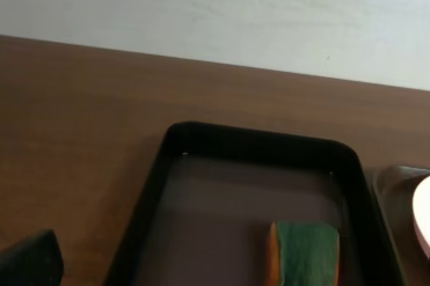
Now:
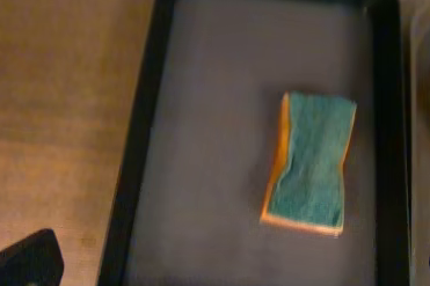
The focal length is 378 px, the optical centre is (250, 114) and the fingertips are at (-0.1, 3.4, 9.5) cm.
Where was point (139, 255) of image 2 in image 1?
out of view
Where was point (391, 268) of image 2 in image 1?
out of view
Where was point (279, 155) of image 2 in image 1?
[272, 273]
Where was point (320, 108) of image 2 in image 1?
[306, 230]
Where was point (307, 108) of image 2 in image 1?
[294, 230]
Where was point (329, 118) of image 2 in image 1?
[316, 238]
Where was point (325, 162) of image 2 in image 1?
[318, 276]
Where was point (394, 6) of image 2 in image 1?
[356, 163]
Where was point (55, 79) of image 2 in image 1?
[51, 215]
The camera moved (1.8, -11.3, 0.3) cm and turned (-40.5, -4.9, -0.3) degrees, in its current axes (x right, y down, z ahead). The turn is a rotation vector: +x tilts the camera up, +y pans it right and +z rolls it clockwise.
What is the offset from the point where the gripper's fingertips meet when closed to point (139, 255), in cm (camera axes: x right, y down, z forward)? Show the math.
Same point in image 1: out of view, so can't triangulate
Depth ≈ 25.9 cm
Right of the camera = (x - centre x) × depth / focal length = (139 - 250) × 25.9 / 378 = -7.6 cm
Down from the camera = (y - centre y) × depth / focal length = (255 - 114) × 25.9 / 378 = 9.7 cm
From the fingertips = (right, down, depth) - fingertips = (-7.6, 9.7, 25.9) - (-0.1, 3.4, 9.5) = (-7.5, 6.3, 16.4) cm
Would closing now pinch that exact spot? no
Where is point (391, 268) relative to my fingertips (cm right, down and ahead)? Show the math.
Same point in image 1: out of view, so can't triangulate
Depth ≈ 25.6 cm
Right of the camera ≈ 9.7 cm
Down from the camera ≈ 10.5 cm
From the fingertips = (right, down, depth) - fingertips = (9.7, 10.5, 25.6) - (-0.1, 3.4, 9.5) = (9.8, 7.1, 16.1) cm
Would closing now pinch that exact spot? no
